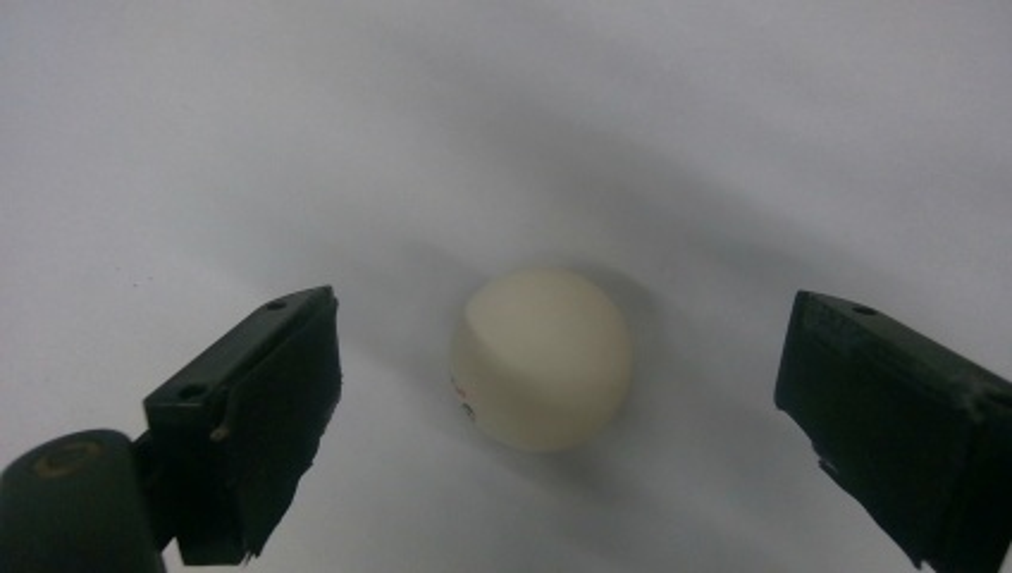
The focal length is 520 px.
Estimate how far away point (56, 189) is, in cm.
14.4
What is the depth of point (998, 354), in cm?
13.9
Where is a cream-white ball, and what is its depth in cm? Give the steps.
Location: (542, 344)
Opposite edges: (541, 268), (541, 450)
Span in the image = 450 − 268 = 182 px
Actual span ≈ 3.9 cm
Depth = focal length × actual span / span in the image = 520 × 3.9 / 182 = 11.1 cm
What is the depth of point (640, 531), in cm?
13.4
